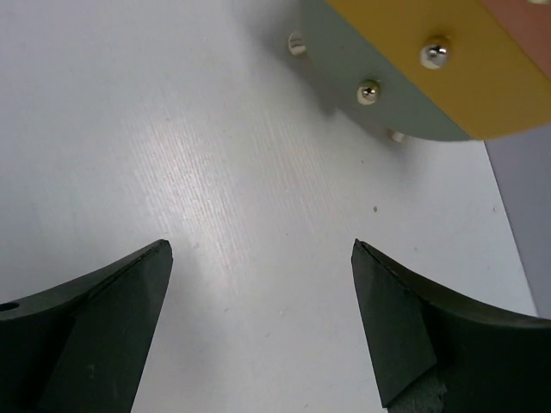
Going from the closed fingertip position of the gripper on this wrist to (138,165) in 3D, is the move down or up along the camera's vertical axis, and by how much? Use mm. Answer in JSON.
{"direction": "up", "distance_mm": 56}

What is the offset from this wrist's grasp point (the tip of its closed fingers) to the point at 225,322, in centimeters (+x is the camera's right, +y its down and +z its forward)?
(-3.8, 8.3, 15.3)

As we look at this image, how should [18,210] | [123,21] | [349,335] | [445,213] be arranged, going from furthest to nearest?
1. [445,213]
2. [349,335]
3. [123,21]
4. [18,210]

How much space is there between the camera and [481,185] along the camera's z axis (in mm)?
456

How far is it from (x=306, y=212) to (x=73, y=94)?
22.9cm

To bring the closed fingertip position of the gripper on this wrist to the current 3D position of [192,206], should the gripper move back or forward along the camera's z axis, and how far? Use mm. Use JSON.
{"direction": "forward", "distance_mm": 150}

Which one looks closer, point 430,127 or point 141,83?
point 141,83

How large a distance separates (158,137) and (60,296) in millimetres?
232

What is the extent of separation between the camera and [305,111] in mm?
355

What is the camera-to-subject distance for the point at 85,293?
0.281 feet

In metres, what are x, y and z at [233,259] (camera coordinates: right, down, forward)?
(-0.039, 0.044, 0.310)

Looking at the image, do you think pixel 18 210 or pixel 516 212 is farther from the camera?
pixel 516 212

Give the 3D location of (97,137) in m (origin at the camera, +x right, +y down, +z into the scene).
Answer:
(-0.146, -0.061, 0.273)

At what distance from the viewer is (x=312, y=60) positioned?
335mm

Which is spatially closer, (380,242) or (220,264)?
(220,264)

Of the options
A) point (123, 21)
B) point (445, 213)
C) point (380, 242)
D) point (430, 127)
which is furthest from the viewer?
point (445, 213)

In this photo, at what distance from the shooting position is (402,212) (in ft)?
1.299

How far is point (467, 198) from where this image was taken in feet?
1.451

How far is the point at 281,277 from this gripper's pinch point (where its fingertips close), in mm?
185

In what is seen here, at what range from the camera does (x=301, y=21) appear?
0.298 metres

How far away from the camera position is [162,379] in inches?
10.88

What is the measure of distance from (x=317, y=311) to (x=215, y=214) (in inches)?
5.55

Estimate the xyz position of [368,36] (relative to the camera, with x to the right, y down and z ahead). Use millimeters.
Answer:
(69, -130, 249)

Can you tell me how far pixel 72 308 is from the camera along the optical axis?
0.254 ft

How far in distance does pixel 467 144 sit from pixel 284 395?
15.29 inches

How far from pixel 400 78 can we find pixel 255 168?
0.152m

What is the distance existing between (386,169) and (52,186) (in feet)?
1.089
